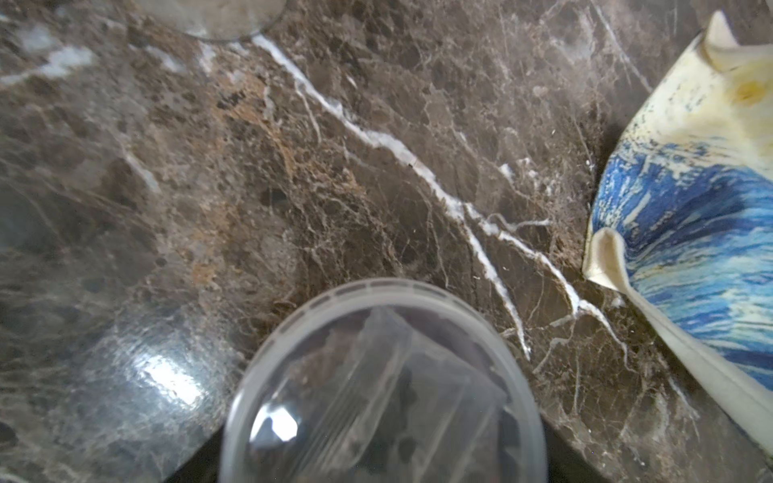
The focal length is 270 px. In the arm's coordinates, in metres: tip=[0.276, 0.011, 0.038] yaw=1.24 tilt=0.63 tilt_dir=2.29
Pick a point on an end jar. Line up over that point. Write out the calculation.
End jar: pixel (383, 389)
Spot straight below the gripper: (361, 364)
Offset right in the picture ~ -0.012 m (measured in the arm's xy plane; from this camera angle, the point appears right of the landing spot)
Offset up in the picture ~ 0.017 m (measured in the arm's xy plane; from this camera angle, the point appears below the landing spot)
Picture right, in the arm's axes = (cos(yaw), sin(yaw)) = (cos(1.24), sin(1.24)) = (0.325, 0.946)
Picture up, in the arm's axes = (-sin(yaw), cos(yaw)) = (-0.946, 0.325)
Move = offset right * picture right + offset up * picture up = -0.012 * (0.325, 0.946) + 0.017 * (-0.946, 0.325) = (-0.020, -0.006) m
New position = tip + move = (0.276, 0.011) + (-0.020, -0.006) = (0.256, 0.005) m
Distance to move = sqrt((-0.020)**2 + (-0.006)**2) = 0.021 m
Already lined up (within 0.02 m)? 0.021 >= 0.02, so no
